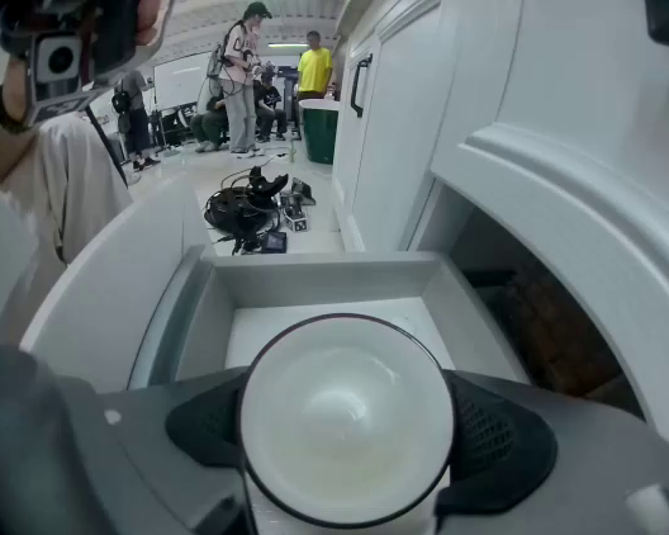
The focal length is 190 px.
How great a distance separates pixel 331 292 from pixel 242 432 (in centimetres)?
12.4

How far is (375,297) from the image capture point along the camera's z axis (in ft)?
0.57

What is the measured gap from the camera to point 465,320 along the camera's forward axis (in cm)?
12.3

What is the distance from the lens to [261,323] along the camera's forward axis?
16.1 cm

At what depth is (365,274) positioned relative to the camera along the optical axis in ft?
0.51

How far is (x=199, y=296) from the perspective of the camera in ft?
0.40

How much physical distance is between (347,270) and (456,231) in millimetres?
108

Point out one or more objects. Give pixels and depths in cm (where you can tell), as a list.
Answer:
- cup (346, 422)
- drawer (314, 277): 15.3 cm

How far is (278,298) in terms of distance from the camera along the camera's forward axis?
0.544 ft

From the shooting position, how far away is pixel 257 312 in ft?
0.56

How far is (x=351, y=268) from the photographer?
150 mm

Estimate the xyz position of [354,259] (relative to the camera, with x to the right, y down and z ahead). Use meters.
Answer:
(0.015, -0.007, 0.148)

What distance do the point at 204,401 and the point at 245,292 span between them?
11.9 cm

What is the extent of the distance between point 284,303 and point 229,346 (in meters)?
0.06

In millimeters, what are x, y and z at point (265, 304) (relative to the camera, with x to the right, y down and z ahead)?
(-64, 34, 170)
